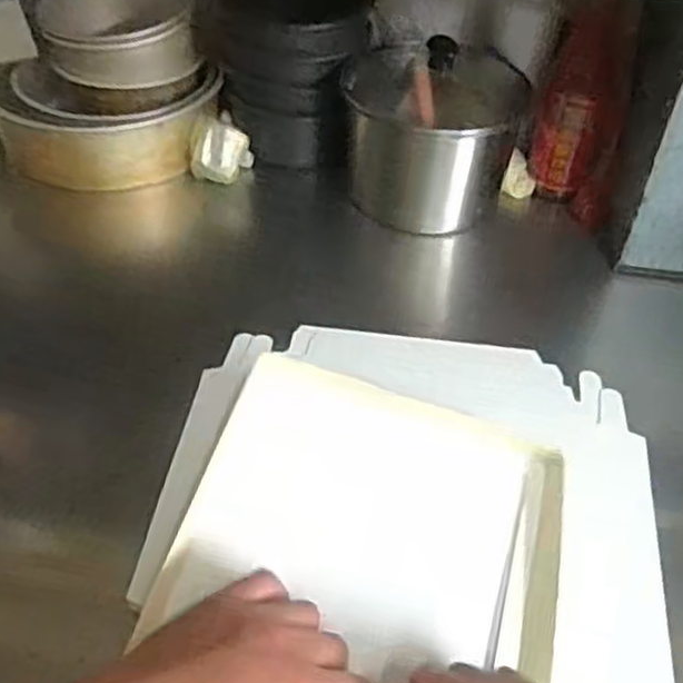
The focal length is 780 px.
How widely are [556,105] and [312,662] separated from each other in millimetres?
619

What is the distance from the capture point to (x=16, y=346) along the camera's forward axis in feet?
4.728

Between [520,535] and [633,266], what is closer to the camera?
[520,535]

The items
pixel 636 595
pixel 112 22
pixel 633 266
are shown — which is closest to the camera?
pixel 636 595

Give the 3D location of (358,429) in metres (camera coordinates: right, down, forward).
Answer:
(0.013, 0.066, 0.568)

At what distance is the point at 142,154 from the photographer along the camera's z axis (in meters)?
0.846

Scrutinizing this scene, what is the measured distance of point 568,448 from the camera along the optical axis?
0.589 meters

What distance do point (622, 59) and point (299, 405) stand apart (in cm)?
50.8

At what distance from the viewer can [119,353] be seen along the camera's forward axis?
143.2 centimetres

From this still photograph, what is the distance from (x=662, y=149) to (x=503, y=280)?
0.778 feet

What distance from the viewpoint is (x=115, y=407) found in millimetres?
1469

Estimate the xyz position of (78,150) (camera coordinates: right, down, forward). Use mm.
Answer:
(-278, -201, 849)

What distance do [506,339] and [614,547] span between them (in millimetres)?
390

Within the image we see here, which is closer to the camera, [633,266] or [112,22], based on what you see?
[633,266]

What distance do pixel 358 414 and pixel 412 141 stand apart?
350mm

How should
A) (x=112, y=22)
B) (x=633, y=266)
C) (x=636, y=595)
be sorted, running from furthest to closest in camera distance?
(x=112, y=22) > (x=633, y=266) > (x=636, y=595)

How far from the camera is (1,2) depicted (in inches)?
32.78

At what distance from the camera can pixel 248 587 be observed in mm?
441

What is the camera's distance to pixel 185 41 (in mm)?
863

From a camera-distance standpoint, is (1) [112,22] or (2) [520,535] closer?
(2) [520,535]

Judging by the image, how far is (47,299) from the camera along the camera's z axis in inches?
52.66

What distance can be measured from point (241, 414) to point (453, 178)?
0.398 m

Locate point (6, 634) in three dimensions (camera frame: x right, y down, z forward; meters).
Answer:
(-0.748, 0.659, 1.749)
